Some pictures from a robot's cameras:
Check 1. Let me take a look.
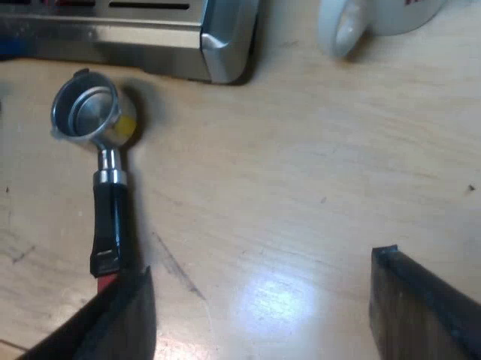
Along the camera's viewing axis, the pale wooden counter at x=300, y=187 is 339 millimeters out.
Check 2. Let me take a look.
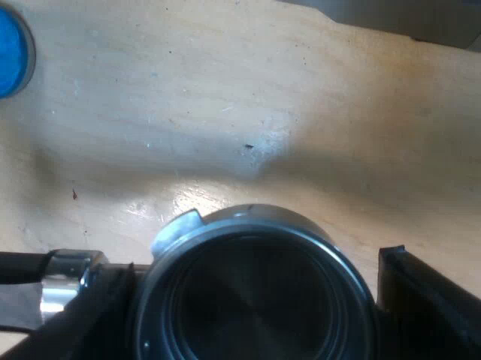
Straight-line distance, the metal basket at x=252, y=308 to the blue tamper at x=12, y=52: 193 millimeters.
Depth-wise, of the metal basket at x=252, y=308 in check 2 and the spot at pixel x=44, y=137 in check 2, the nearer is the metal basket at x=252, y=308 in check 2.
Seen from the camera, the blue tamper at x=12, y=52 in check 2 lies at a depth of 236 millimeters.
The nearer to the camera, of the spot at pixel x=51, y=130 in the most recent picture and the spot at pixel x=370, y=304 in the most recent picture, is the spot at pixel x=370, y=304 in the most recent picture.
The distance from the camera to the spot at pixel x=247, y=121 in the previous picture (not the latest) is 361 millimeters.
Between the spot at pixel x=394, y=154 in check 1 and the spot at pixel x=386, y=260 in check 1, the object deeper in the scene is the spot at pixel x=394, y=154 in check 1.
